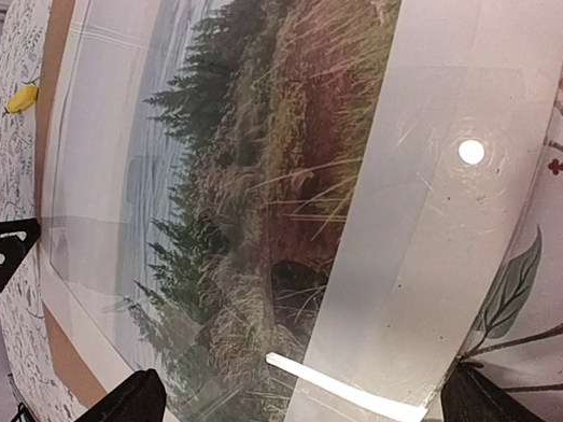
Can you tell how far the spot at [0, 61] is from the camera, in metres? approximately 0.460 m
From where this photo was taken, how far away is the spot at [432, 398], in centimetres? approximately 9.6 cm
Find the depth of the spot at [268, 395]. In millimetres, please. approximately 131 mm
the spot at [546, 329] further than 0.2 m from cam nope
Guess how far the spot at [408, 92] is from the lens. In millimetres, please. approximately 94 mm
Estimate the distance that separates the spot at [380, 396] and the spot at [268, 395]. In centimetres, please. approximately 4.7 cm
